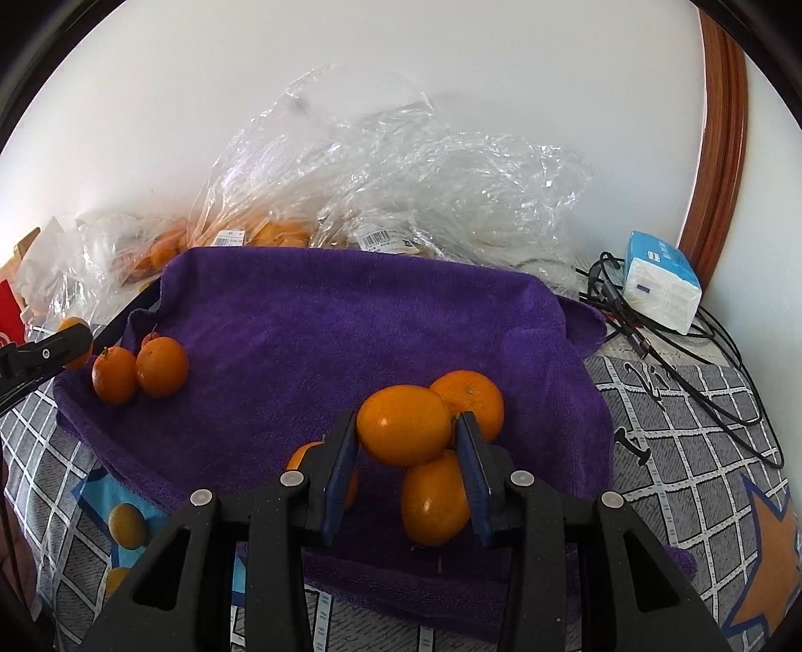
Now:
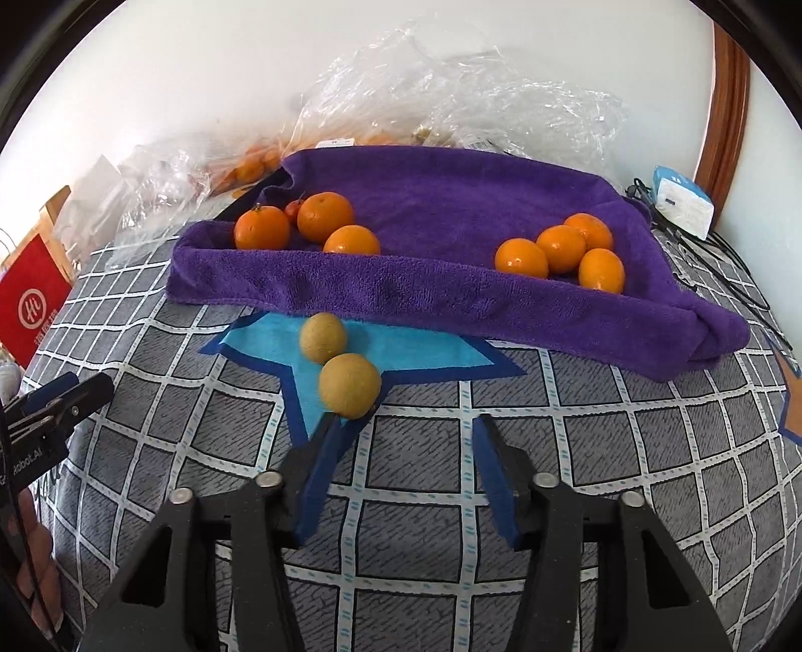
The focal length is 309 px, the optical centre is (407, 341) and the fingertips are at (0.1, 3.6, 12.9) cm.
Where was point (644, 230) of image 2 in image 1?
[569, 385]
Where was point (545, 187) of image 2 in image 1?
[451, 297]
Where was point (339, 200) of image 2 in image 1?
[168, 352]
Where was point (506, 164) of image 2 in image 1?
[397, 269]
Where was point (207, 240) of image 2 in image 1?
[76, 381]
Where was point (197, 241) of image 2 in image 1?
[67, 383]
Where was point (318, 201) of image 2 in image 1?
[147, 354]
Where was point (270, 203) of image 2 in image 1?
[136, 330]
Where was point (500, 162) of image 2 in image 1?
[390, 267]
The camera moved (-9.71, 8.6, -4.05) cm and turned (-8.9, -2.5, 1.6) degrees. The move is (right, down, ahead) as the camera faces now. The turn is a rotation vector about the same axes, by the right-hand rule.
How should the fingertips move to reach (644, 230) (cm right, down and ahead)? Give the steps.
Match in image 1: (569, 385)
Lens distortion: too large to triangulate
Estimated depth ≈ 17.5 cm
Right of the camera ≈ 18.3 cm
Down from the camera ≈ -8.5 cm
From the fingertips = (right, down, depth) − fingertips = (18.3, -8.5, 17.5) − (0.1, 3.6, 12.9) = (18.2, -12.1, 4.6) cm
Between the fingers? no
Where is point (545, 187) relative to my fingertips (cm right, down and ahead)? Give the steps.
Match in image 1: (451, 297)
Lens distortion: too large to triangulate
Estimated depth ≈ 25.9 cm
Right of the camera ≈ 13.7 cm
Down from the camera ≈ -15.3 cm
From the fingertips = (right, down, depth) − fingertips = (13.7, -15.3, 25.9) − (0.1, 3.6, 12.9) = (13.6, -18.9, 13.0) cm
Between the fingers? no
